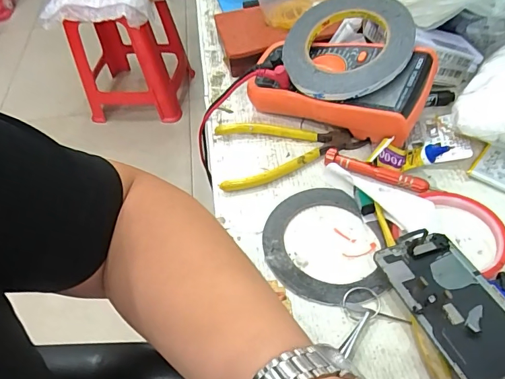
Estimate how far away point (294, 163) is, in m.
0.412
